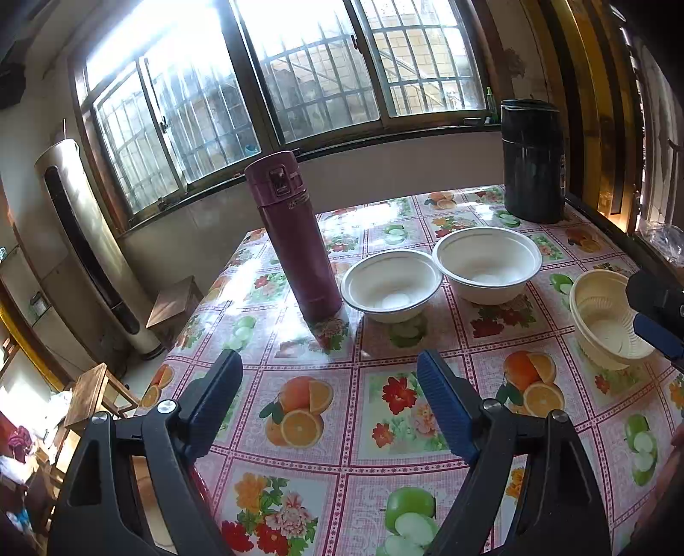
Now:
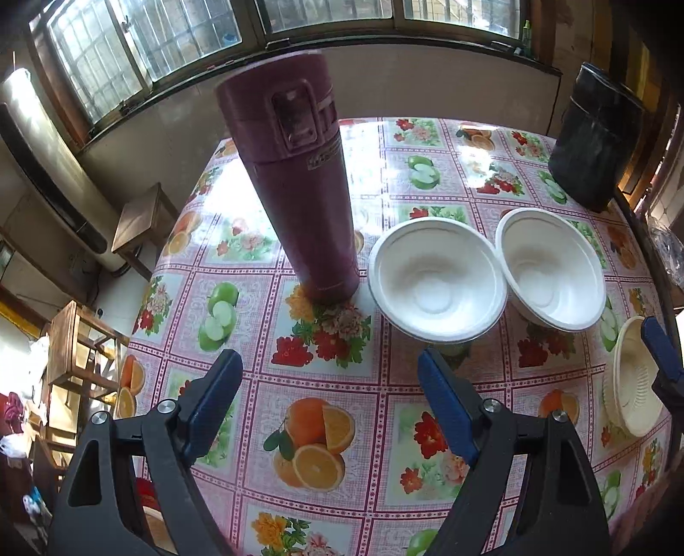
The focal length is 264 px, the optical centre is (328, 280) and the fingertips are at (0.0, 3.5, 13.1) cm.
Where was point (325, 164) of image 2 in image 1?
[298, 207]
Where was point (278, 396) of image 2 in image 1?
[276, 378]
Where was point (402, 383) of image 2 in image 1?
[370, 359]
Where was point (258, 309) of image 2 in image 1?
[269, 328]
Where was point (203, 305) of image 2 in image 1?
[229, 330]
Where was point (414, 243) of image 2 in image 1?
[377, 271]
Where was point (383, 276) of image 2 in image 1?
[354, 290]
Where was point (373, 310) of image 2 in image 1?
[351, 318]
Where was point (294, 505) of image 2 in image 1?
[276, 463]
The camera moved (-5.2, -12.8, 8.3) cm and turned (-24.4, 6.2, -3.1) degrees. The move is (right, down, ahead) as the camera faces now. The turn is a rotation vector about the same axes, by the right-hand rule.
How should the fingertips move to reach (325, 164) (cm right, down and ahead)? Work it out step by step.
Match in image 1: (298, 207)
Lens distortion: small
Without the rotation = (298, 207) rotated by (24.4, -6.2, 3.1) degrees = (265, 53)
Disparity in y = 53 - 164 = -111 px
Pixels from centre = 53 - 280 = -227 px
Depth = (focal length · move down - pixels from centre · move ahead) / disparity = (264 · (-12.8) - (-227) · 8.3) / (-111) = (-3379.2 - (-1884.1)) / (-111) = -1495.1 / (-111) = 13.5 cm
Right of the camera ≈ -0.2 cm
Down from the camera ≈ -6.4 cm
From the fingertips = (right, down, depth) - fingertips = (-0.2, -6.4, 13.5) - (0.0, 3.5, 13.1) = (-0.2, -9.9, 0.4) cm
Between the fingers? no
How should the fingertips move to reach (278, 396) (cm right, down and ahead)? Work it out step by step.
Match in image 1: (276, 378)
Lens distortion: small
Without the rotation = (276, 378) rotated by (24.4, -6.2, 3.1) degrees = (247, 259)
Disparity in y = 259 - 396 = -137 px
Pixels from centre = 259 - 280 = -21 px
Depth = (focal length · move down - pixels from centre · move ahead) / disparity = (264 · (-12.8) - (-21) · 8.3) / (-137) = (-3379.2 - (-174.3)) / (-137) = -3204.9 / (-137) = 23.4 cm
Right of the camera ≈ -4.8 cm
Down from the camera ≈ 11.2 cm
From the fingertips = (right, down, depth) - fingertips = (-4.8, 11.2, 23.4) - (0.0, 3.5, 13.1) = (-4.8, 7.7, 10.3) cm
Between the fingers? no
